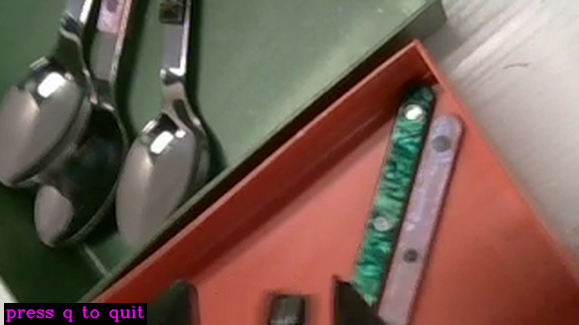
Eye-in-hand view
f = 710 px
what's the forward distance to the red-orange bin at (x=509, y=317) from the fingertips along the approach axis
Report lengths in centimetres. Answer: 6.8
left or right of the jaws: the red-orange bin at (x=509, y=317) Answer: right
